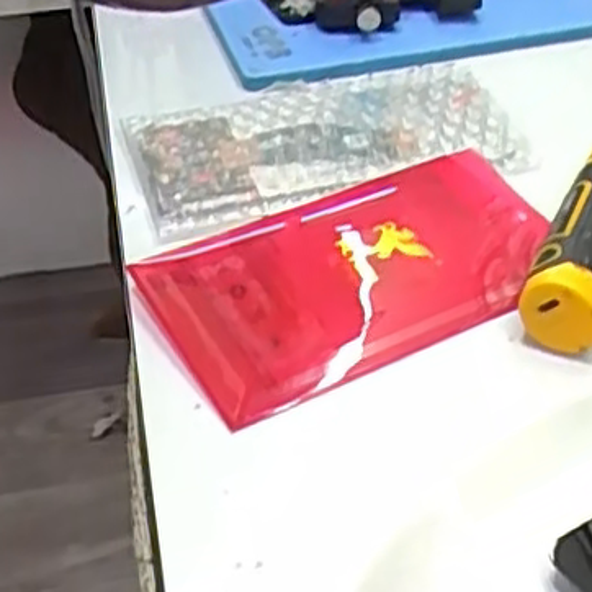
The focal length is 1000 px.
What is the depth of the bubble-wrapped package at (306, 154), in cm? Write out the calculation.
Edge pixels: (139, 183), (504, 109)
Physical size: about 16.9 cm
Size in pixels = sqrt((504 - 139)^2 + (183 - 109)^2) = 372 px
Depth = focal length * physical size / size in pixels = 1000 * 16.9 / 372 = 45.4 cm
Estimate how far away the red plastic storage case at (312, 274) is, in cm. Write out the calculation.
Edge pixels: (175, 353), (527, 201)
Physical size: about 14.7 cm
Size in pixels = sqrt((527 - 175)^2 + (353 - 201)^2) = 383 px
Depth = focal length * physical size / size in pixels = 1000 * 14.7 / 383 = 38.4 cm
